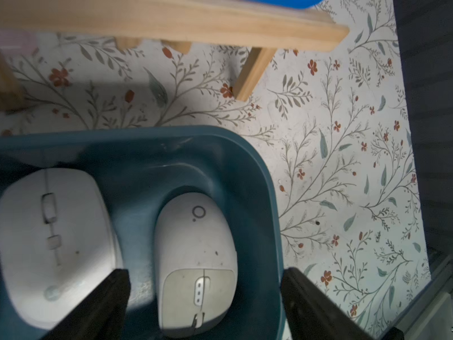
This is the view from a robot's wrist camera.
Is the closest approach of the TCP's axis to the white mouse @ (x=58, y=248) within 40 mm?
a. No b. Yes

a. No

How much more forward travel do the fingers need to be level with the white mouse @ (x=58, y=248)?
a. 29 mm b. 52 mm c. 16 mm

c. 16 mm

